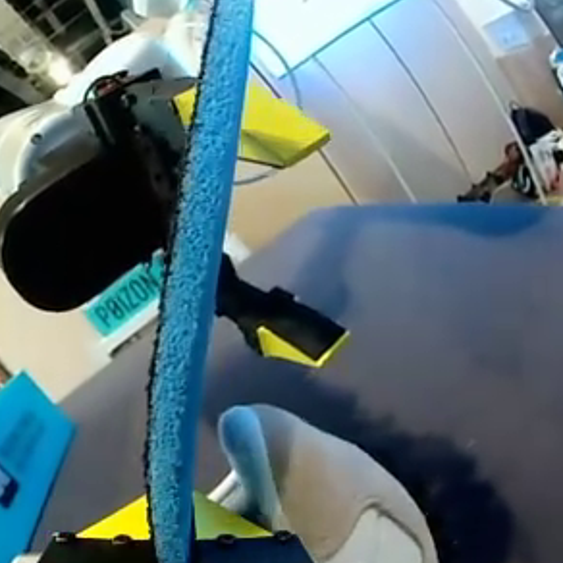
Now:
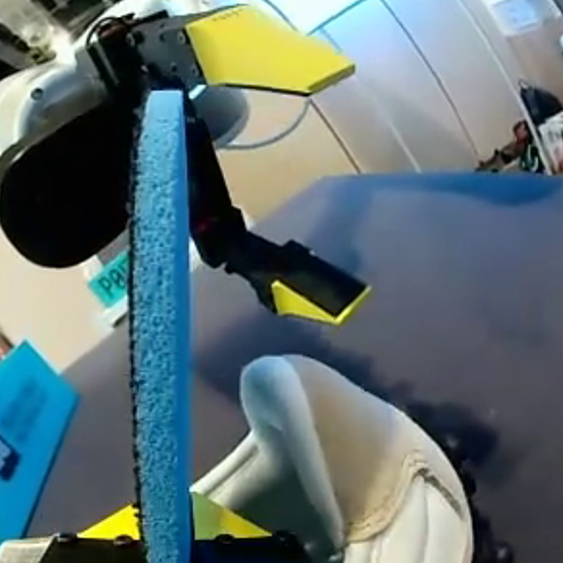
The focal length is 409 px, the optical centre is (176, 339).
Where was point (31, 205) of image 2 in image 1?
[33, 252]
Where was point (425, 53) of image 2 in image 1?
[416, 78]
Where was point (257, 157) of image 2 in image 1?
[251, 191]
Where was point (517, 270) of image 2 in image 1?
[499, 302]
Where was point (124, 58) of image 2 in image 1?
[118, 118]
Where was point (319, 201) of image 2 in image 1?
[310, 235]
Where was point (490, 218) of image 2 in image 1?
[475, 250]
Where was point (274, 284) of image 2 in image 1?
[260, 329]
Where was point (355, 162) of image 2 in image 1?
[349, 191]
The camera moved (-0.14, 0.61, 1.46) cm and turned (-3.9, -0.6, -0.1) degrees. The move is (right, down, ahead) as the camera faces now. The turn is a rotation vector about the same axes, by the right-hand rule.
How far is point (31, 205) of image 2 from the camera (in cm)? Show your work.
Match in image 1: (33, 252)
Lens distortion: too large to triangulate
Depth by eye ~ 16.9 cm
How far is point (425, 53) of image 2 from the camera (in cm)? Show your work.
Match in image 1: (416, 78)
Lens distortion: too large to triangulate
Depth by eye ~ 150.0 cm
